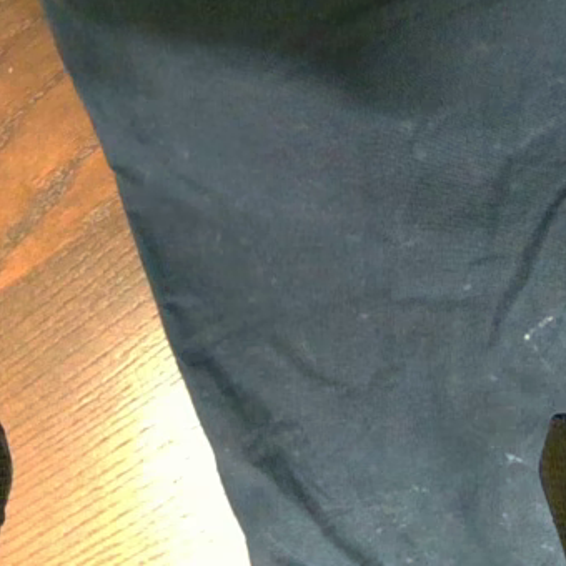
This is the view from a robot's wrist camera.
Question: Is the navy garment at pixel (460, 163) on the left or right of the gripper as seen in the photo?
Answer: right

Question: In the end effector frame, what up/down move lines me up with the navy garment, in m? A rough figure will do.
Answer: up 0.03 meters

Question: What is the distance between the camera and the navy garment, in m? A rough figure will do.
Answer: 0.17 meters

